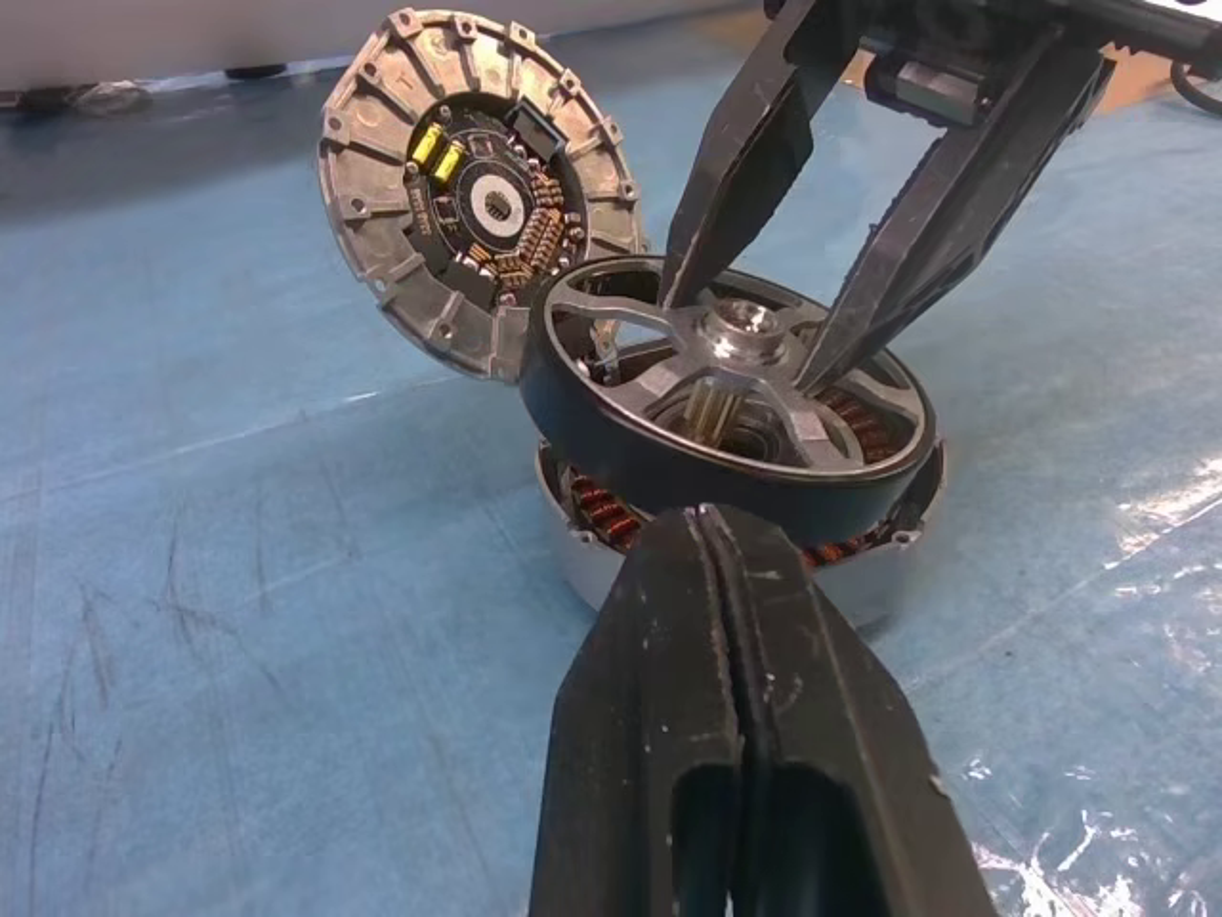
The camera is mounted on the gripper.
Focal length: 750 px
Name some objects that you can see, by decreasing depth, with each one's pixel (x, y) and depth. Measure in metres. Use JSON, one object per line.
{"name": "round metal motor cover", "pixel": [463, 167], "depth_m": 0.190}
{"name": "round metal motor cover", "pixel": [625, 455], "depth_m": 0.125}

